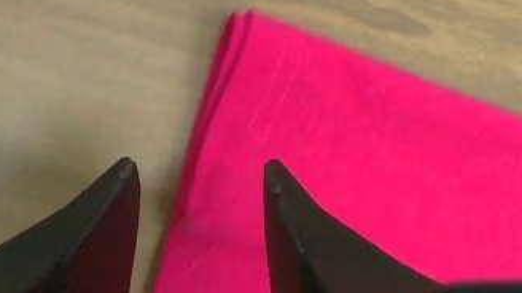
the magenta cloth seen at (x=465, y=188) sideways correction (cm; count right as positive) ... 10
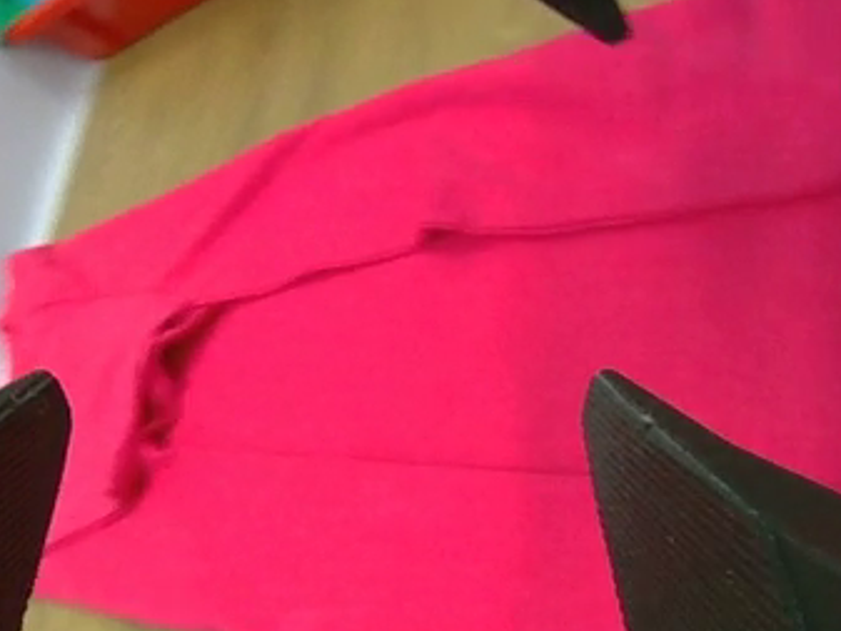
the magenta cloth seen at (x=762, y=208) sideways correction (cm; count right as positive) ... 15
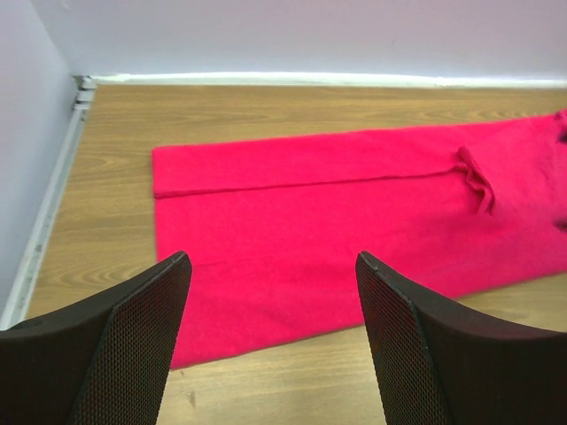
the magenta cloth seen at (x=457, y=205) sideways correction (cm; use signs: + is right) ... 23
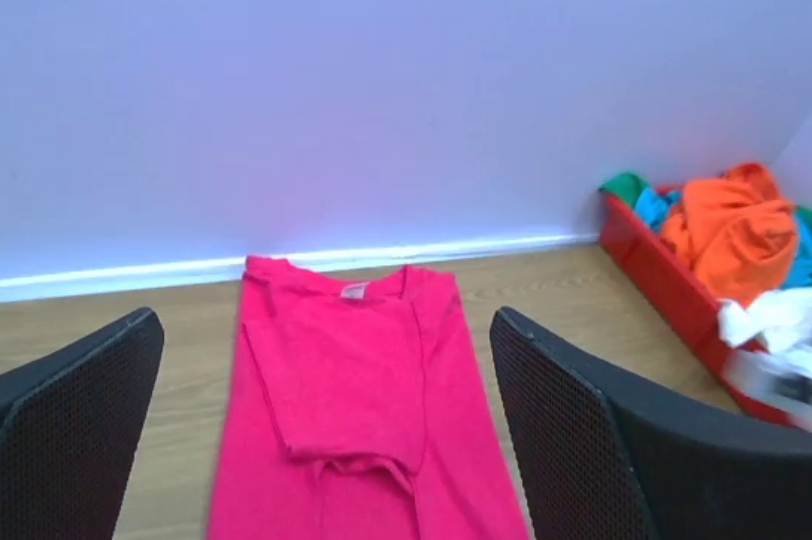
the magenta cloth seen at (x=364, y=487) sideways correction (cm; positive means right) ... 2
